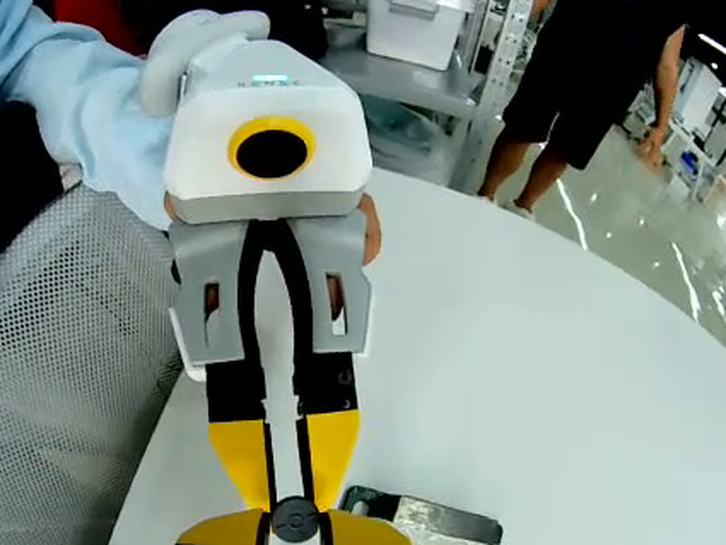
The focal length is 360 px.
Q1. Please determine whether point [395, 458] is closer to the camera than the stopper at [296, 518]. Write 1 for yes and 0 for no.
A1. 0

